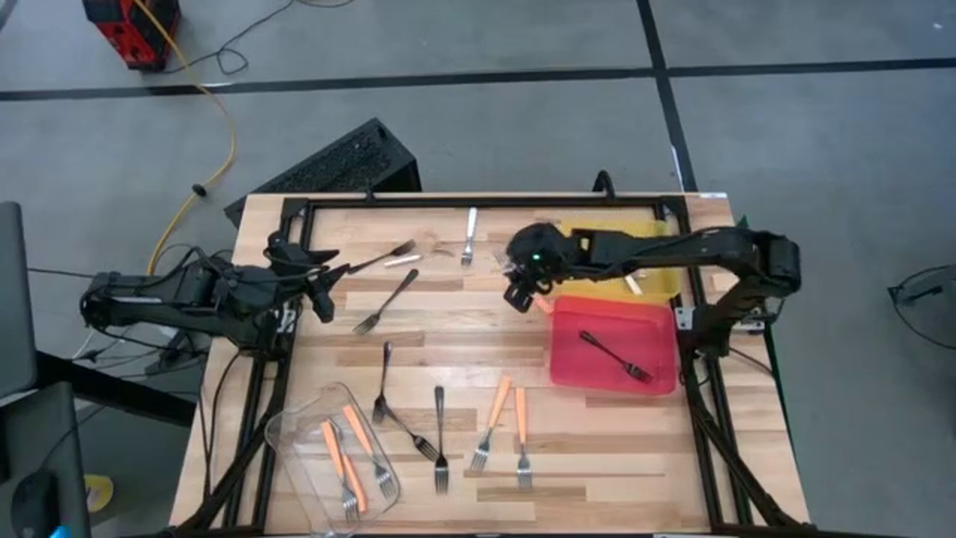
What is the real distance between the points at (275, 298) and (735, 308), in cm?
76.3
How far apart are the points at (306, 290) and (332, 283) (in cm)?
5.3
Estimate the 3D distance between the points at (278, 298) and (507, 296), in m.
0.389
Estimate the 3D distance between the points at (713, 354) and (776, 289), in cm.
29.3
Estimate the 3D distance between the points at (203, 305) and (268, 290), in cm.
11.8
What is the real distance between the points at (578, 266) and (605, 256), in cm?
4.5
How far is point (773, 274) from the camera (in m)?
0.668
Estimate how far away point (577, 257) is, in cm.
77.0
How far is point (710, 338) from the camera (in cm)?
89.5
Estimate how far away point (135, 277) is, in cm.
75.7
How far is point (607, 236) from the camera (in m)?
0.762
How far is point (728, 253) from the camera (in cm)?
66.0
